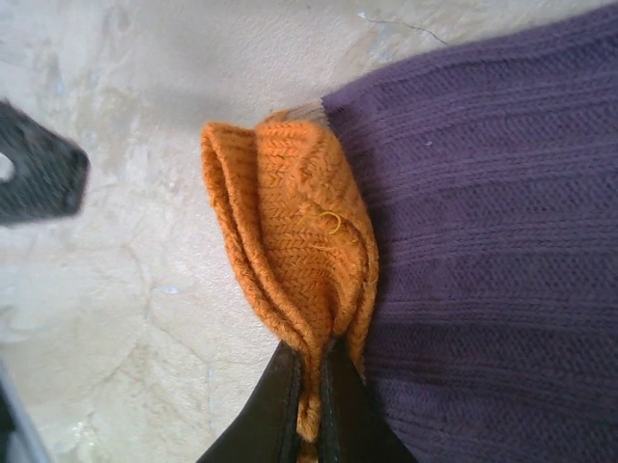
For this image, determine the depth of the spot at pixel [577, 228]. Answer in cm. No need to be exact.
7 centimetres
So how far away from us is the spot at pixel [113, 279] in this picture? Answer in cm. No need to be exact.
18 centimetres
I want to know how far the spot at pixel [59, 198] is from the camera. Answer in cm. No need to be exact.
9 centimetres
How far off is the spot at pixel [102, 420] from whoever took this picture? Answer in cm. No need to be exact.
19 centimetres
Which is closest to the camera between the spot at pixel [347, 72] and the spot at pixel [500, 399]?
the spot at pixel [500, 399]
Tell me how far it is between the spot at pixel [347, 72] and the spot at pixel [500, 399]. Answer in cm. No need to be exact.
9 centimetres
